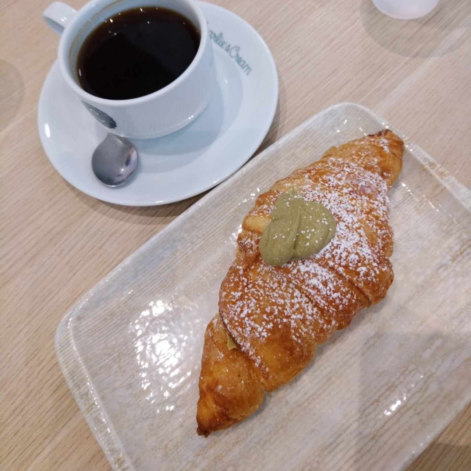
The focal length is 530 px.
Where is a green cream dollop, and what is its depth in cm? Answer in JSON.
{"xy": [295, 230], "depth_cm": 25.6}
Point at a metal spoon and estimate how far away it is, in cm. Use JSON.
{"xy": [114, 160], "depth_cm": 31.1}
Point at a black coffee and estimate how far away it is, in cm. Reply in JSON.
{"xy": [137, 53], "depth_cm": 30.7}
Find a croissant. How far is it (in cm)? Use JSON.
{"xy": [300, 287], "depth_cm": 26.0}
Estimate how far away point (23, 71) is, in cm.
37.6
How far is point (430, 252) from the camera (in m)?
0.294
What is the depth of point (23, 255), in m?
0.319
